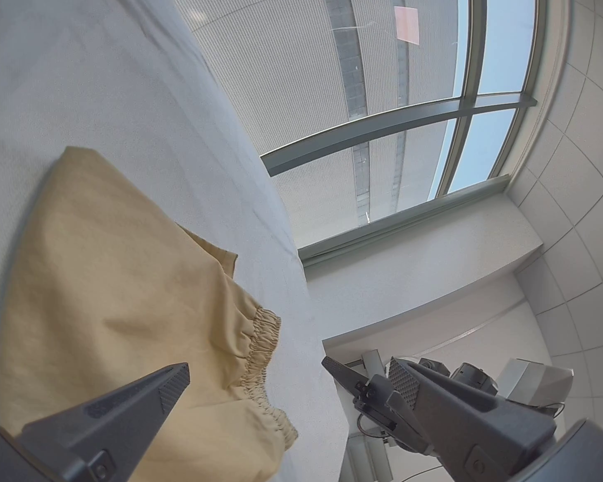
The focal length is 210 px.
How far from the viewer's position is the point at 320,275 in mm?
2033

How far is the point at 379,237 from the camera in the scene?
200.8cm

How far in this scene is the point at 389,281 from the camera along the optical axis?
6.170 ft

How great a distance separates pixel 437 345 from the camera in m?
2.03

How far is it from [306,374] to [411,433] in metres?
0.40

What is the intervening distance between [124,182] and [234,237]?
0.854 feet

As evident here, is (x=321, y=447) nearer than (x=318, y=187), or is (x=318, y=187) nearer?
(x=321, y=447)

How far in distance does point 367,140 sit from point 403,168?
552 mm

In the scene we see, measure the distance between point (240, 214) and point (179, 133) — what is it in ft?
0.70

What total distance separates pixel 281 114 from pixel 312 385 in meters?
1.29

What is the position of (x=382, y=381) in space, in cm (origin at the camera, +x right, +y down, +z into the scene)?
(9.6, 16.0, 20.9)

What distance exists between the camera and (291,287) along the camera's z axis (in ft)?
2.36

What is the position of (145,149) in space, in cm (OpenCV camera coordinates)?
(-17.0, -10.6, 19.2)

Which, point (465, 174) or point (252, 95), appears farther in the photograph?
point (465, 174)

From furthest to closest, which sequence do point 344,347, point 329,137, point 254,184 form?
point 344,347 > point 329,137 > point 254,184

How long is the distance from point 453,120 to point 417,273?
4.400ft

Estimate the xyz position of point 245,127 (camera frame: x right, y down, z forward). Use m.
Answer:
(-0.311, -0.655, 1.133)

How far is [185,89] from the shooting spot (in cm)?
36.3

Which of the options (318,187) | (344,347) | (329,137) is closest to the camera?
(329,137)

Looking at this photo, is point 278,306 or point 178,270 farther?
point 278,306

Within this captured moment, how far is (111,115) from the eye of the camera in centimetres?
14.6

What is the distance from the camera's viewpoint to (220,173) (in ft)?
1.37

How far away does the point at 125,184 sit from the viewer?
11.6 centimetres
